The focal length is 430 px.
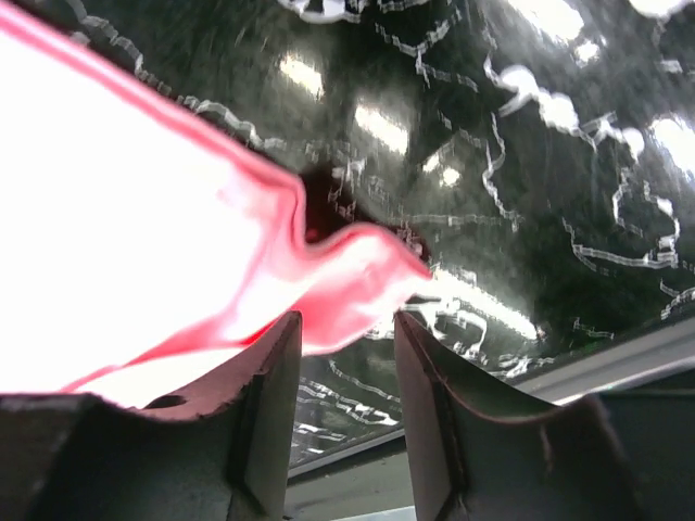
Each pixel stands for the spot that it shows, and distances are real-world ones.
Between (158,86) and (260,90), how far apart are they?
33 mm

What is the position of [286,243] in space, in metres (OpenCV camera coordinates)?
(-0.026, -0.009, 0.170)

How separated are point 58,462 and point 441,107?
0.125 meters

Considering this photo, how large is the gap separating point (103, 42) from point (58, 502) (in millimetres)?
134

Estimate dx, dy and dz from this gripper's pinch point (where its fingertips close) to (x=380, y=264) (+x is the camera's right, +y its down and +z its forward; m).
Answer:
(0.014, -0.020, 0.026)

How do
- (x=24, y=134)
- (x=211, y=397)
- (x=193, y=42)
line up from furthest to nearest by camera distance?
1. (x=24, y=134)
2. (x=193, y=42)
3. (x=211, y=397)

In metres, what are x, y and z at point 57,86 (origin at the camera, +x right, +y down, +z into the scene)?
(-0.093, -0.056, 0.133)

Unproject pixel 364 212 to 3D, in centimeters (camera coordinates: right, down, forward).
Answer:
(0.5, -2.0, 16.3)

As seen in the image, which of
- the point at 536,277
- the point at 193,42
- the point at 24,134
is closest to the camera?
the point at 193,42

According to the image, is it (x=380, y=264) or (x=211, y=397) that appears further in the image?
(x=380, y=264)

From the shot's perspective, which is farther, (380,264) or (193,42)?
(380,264)

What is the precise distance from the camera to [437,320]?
211 millimetres

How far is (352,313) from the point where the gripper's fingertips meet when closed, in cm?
4.5

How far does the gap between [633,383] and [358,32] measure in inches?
9.36

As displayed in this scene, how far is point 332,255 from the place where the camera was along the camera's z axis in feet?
0.562

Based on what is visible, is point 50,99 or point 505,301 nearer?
point 50,99

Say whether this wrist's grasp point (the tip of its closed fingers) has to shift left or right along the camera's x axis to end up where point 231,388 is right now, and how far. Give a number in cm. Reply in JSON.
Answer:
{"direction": "left", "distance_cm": 2.1}

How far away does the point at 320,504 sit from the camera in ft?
1.744

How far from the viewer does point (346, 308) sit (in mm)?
193

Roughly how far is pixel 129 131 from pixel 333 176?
0.231 ft

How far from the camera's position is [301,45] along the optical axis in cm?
11.8

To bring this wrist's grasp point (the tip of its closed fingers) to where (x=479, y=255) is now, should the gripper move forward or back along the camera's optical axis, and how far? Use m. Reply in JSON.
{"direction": "forward", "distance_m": 0.025}

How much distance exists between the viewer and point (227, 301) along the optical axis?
0.679 feet

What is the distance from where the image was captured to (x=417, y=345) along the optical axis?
108 mm

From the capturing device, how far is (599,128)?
0.128 metres

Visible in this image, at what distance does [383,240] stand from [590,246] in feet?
0.263

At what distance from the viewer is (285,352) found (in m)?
0.108
